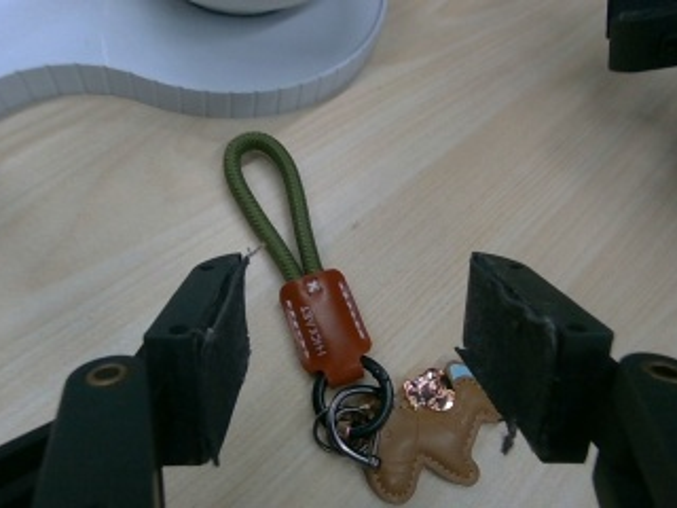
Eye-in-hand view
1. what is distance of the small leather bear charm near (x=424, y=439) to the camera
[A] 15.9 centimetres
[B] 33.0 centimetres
[A]
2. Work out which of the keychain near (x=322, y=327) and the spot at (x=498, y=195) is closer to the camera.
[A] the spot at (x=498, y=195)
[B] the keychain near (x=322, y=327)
[B]
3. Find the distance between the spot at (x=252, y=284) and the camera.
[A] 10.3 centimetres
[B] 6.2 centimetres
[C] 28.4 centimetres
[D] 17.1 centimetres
[D]
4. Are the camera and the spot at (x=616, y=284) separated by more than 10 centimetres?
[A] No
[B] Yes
[B]
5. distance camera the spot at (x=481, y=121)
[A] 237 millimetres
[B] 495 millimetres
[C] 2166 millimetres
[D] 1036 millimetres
[A]
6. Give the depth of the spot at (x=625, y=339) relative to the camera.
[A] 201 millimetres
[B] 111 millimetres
[A]
